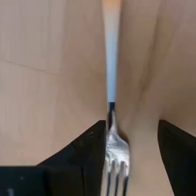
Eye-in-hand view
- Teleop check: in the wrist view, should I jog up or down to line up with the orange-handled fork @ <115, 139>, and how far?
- 0.9 centimeters down.
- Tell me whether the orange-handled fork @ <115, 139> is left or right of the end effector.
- Left.
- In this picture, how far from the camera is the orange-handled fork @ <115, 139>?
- Around 11.7 centimeters.
